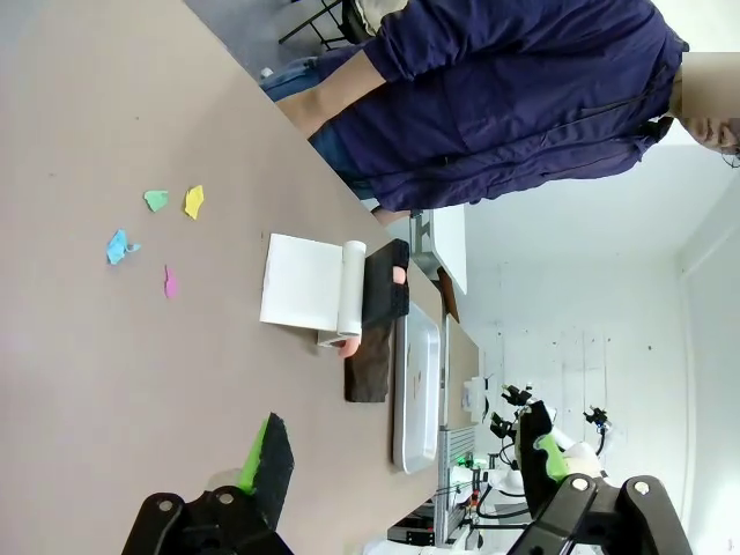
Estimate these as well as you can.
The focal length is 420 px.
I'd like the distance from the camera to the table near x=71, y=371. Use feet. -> 0.8
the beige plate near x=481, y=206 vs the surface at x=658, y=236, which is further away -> Not visible
